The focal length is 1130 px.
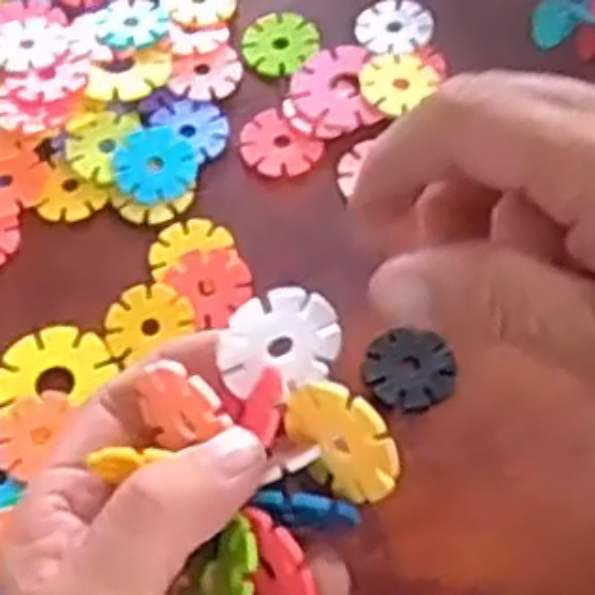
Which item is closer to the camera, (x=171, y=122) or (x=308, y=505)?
(x=308, y=505)

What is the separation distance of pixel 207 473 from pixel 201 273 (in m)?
0.177

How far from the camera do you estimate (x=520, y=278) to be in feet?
0.790

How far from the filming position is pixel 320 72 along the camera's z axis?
45.4cm

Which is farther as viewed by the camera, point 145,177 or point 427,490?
point 145,177

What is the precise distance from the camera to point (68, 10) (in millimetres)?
468

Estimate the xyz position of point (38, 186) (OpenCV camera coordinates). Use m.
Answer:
(-0.099, -0.043, 0.433)

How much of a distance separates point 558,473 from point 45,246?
20.3cm

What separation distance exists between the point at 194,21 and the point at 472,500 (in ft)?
0.738

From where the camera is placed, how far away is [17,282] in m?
0.417

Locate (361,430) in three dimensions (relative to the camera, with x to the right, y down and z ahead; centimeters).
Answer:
(1.5, 3.1, 26.7)

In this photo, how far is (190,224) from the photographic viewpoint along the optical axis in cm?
42.5

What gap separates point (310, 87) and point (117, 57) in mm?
78

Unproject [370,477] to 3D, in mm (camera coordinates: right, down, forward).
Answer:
(18, 43, 271)

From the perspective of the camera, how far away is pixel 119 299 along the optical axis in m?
0.407

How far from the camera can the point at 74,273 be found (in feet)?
1.376

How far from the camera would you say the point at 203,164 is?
0.436 m

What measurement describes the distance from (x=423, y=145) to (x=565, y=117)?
32mm

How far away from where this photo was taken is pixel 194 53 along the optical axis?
1.500 ft

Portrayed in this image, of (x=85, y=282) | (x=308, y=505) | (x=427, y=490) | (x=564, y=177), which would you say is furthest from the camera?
(x=85, y=282)

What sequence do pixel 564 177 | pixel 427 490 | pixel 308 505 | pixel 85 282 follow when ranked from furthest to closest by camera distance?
1. pixel 85 282
2. pixel 427 490
3. pixel 308 505
4. pixel 564 177

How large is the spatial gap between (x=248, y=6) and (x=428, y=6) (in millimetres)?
76

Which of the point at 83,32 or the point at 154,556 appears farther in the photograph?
the point at 83,32
